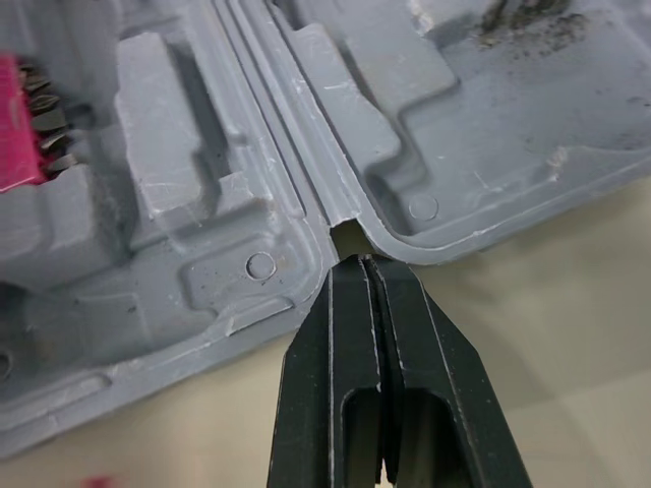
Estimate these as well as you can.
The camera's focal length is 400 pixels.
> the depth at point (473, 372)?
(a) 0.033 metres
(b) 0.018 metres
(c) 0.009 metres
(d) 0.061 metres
(d)
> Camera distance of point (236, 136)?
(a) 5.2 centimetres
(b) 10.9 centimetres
(b)
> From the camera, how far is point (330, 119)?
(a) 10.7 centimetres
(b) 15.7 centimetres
(a)
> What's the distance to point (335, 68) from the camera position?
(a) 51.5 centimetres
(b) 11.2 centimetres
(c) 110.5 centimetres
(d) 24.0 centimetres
(b)
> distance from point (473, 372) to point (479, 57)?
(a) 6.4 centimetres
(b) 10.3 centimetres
(b)
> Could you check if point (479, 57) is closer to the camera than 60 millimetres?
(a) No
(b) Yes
(a)
